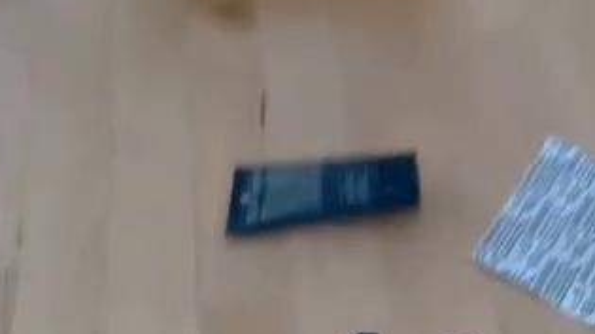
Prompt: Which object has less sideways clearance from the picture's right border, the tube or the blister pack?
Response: the blister pack

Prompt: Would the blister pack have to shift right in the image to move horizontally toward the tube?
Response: no

